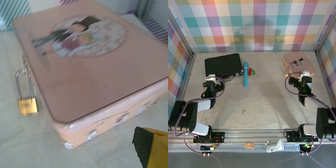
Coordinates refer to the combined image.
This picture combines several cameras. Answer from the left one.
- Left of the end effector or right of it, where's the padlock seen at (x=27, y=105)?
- left
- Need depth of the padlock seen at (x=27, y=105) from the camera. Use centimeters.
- 22 centimeters
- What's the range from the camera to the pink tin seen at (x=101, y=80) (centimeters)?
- 16 centimeters
